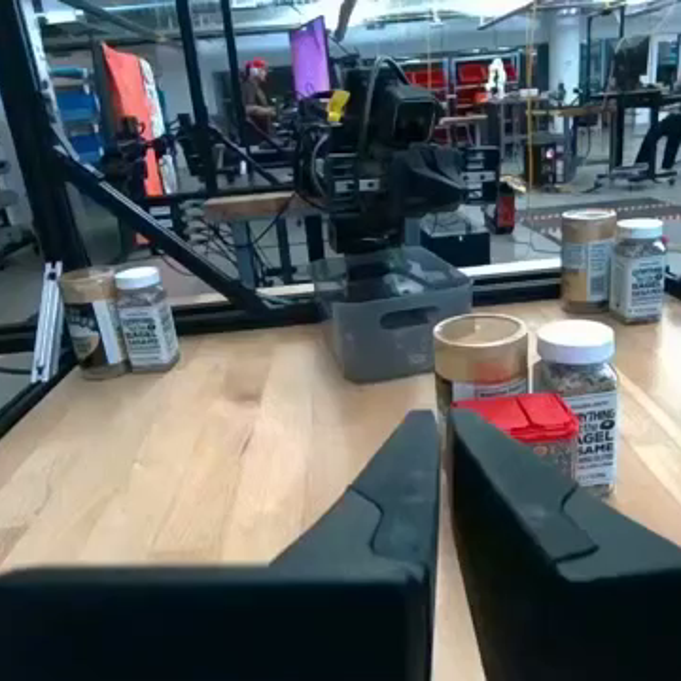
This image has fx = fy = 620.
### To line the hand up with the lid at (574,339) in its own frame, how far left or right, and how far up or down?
10.6 cm right / 7.2 cm down

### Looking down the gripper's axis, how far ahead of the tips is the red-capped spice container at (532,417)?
about 20.1 cm

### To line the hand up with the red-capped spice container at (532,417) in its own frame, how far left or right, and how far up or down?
7.2 cm right / 9.8 cm down

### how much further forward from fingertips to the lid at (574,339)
about 24.7 cm

